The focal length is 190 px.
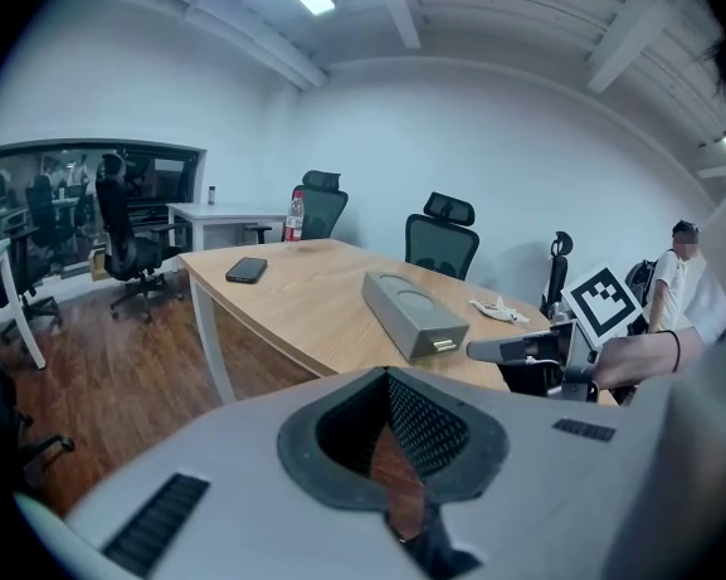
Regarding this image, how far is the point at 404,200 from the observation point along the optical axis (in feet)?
5.316

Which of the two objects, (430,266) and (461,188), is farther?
(461,188)

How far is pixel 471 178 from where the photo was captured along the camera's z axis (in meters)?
1.314

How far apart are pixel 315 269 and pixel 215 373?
606 mm

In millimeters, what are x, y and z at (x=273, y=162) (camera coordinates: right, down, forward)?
(-1197, -1629, 2076)

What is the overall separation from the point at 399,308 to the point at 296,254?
51.8cm

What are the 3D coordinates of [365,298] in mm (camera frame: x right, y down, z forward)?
(6, 22, 461)

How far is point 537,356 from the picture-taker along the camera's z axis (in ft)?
0.478

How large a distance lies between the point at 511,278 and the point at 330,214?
65.41 inches

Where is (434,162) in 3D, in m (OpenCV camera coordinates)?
(0.624, -1.133, 1.405)

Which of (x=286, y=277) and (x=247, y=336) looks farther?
(x=247, y=336)

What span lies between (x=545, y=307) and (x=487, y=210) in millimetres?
926

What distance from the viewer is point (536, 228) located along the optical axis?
1182 millimetres

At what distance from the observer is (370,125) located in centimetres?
152.4

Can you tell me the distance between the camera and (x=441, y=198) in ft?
3.576

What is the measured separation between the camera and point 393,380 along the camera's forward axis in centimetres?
9.9

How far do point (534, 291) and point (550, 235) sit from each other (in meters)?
0.514

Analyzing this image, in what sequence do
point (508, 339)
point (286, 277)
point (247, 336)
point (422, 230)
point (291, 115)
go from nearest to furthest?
point (508, 339), point (286, 277), point (422, 230), point (247, 336), point (291, 115)

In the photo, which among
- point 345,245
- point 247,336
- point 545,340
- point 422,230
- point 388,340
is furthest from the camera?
point 247,336

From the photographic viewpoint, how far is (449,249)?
116.6 cm

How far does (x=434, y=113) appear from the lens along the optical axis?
4.112 feet

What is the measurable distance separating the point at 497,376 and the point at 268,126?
3301 millimetres

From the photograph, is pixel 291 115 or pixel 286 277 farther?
pixel 291 115
